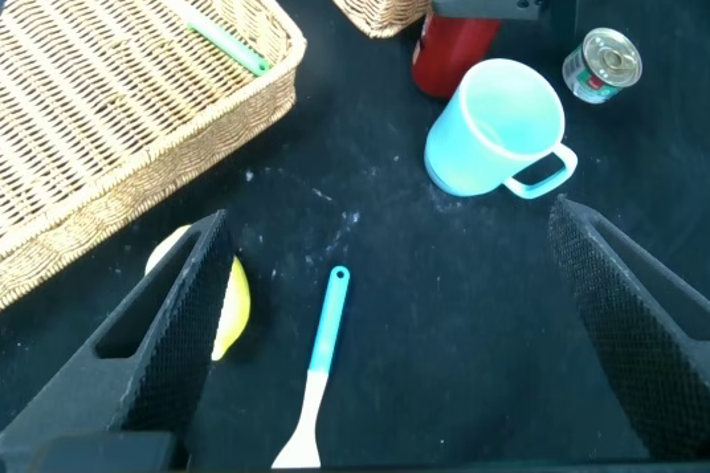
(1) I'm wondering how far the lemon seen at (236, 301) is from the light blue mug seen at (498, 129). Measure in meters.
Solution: 0.244 m.
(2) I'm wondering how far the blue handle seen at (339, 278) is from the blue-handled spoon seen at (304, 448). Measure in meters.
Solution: 0.119 m.
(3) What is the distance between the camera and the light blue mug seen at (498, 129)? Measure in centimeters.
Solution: 34.8 cm.
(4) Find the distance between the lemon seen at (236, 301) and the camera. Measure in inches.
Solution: 10.6 in.
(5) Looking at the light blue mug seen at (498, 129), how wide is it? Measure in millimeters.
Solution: 94 mm.
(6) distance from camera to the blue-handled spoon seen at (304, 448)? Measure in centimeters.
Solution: 29.2 cm.
